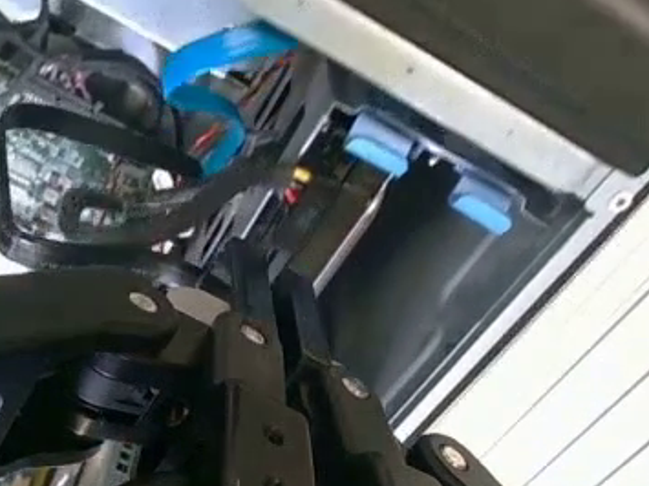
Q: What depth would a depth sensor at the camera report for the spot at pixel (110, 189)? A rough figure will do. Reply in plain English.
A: Approximately 34cm.
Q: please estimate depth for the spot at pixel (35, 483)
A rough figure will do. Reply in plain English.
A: About 40cm from the camera.
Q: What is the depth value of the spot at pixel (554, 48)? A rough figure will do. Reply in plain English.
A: 17cm or so.
